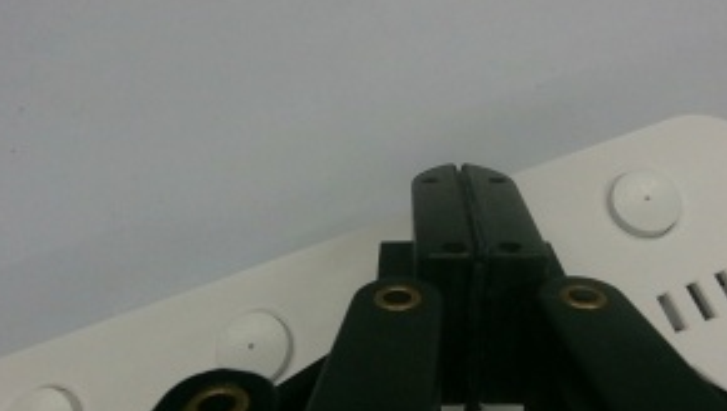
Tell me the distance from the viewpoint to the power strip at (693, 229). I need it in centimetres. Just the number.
10.4
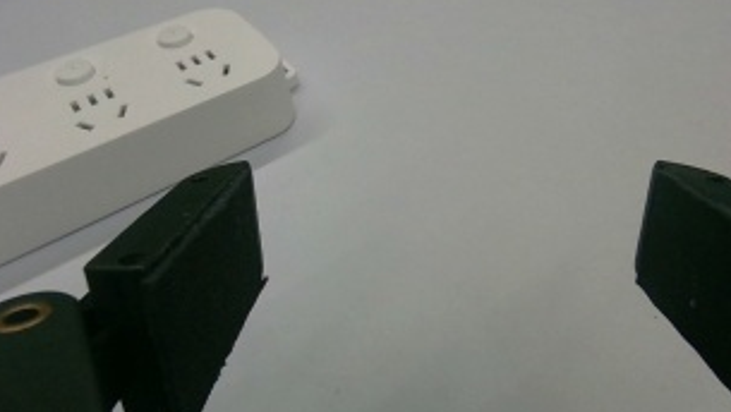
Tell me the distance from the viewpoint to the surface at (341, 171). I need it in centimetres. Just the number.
22.2
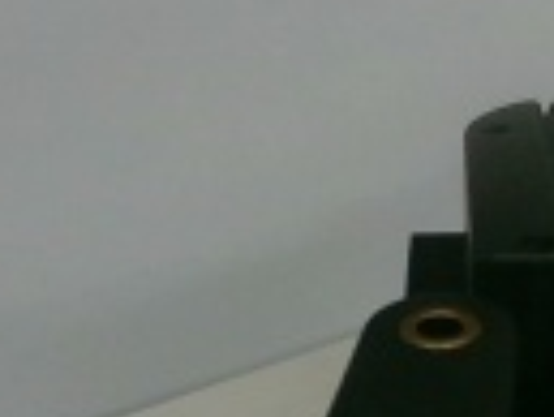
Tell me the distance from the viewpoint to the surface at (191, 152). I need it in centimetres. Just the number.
20.0
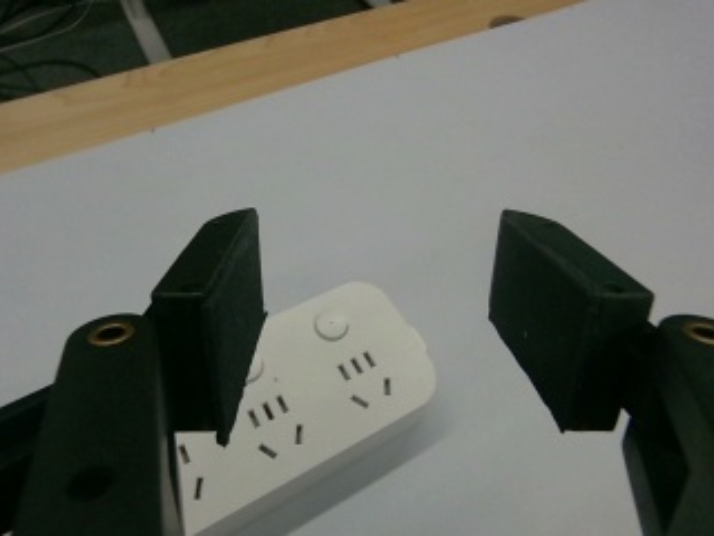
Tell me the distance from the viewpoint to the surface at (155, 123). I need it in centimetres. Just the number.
35.7
